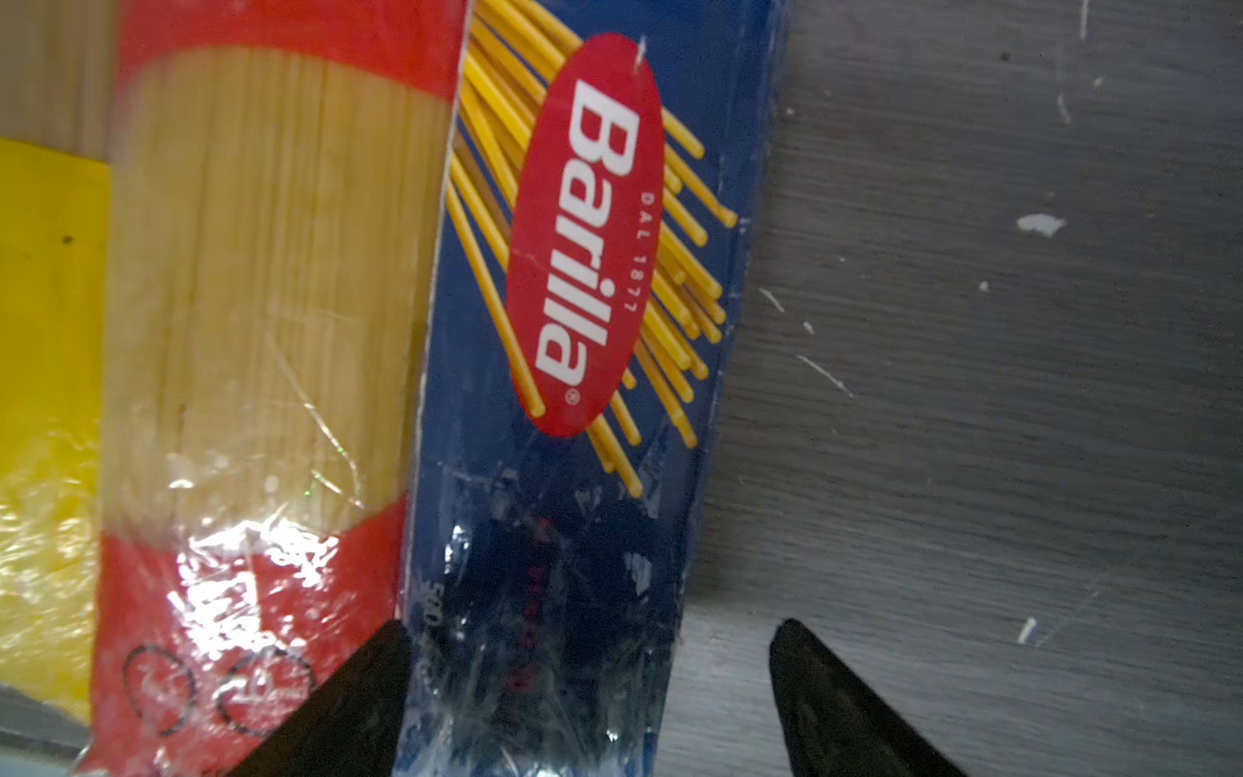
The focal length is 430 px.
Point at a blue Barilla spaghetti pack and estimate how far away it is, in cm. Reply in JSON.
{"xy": [610, 144], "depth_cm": 9.7}
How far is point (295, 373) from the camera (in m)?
0.105
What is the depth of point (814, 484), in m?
0.133
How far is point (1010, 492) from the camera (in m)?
0.131
